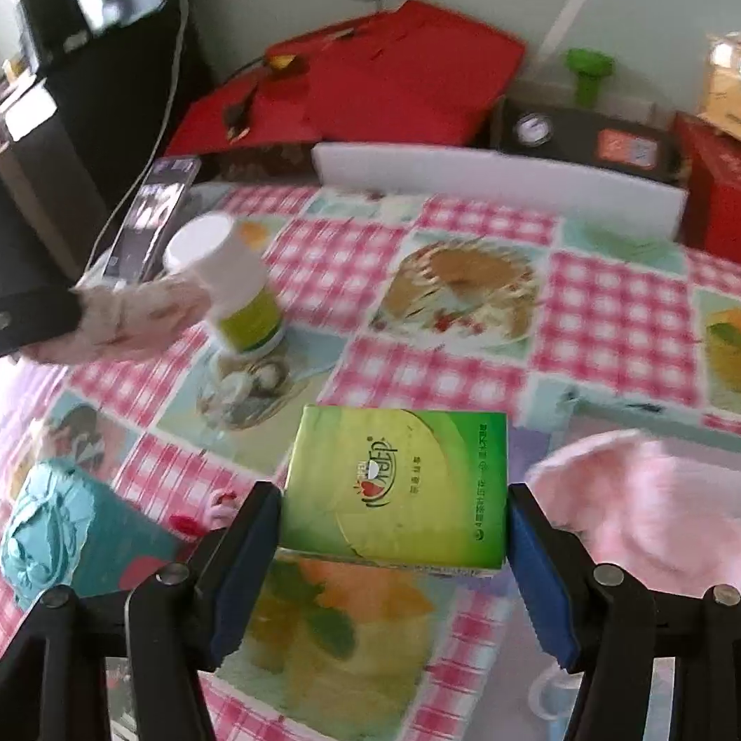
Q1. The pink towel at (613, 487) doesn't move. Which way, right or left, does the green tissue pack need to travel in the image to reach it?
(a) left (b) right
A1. (b) right

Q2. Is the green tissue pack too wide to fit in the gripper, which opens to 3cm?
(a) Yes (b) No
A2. (a) Yes

